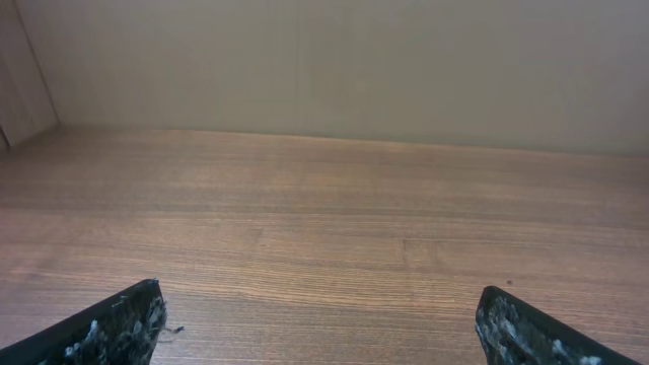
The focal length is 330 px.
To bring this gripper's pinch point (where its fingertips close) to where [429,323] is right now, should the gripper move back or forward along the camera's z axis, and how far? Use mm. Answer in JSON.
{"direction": "forward", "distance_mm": 192}

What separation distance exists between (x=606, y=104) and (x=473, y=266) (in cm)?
47.1

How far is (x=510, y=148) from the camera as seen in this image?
621 millimetres

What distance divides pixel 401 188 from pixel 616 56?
433 millimetres

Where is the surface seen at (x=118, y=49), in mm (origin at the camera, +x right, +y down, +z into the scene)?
(-369, -240, 581)

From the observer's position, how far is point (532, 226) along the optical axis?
0.414 metres

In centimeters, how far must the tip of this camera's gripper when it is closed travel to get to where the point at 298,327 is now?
20.6

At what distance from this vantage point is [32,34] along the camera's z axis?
0.576 metres

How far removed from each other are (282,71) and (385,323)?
458 millimetres

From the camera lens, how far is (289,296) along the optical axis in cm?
30.8

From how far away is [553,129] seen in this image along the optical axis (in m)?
0.607

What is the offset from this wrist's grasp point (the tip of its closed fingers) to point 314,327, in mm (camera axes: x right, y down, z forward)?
(-8, 90, 185)

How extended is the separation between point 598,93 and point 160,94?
31.20 inches

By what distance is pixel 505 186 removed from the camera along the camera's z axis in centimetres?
49.9

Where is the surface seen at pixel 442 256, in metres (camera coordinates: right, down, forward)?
(0.130, 0.080, 0.362)

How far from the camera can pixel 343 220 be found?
0.411 metres

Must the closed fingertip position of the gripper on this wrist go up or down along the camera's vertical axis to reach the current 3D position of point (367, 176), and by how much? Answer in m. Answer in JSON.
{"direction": "up", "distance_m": 0.043}

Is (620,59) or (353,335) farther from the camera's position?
(620,59)

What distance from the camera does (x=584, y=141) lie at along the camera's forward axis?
2.016 ft

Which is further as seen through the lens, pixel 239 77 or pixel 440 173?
pixel 239 77

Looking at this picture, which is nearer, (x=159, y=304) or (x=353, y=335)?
(x=159, y=304)

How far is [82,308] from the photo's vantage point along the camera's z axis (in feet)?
0.939

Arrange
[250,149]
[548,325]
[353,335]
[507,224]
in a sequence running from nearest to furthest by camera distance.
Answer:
[548,325], [353,335], [507,224], [250,149]

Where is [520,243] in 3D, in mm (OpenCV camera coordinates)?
(230, 71, 384)

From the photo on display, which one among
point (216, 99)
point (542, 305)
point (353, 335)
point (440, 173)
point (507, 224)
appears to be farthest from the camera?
point (216, 99)

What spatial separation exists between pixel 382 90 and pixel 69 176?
0.516 m

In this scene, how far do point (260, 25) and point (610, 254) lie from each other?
0.586 metres
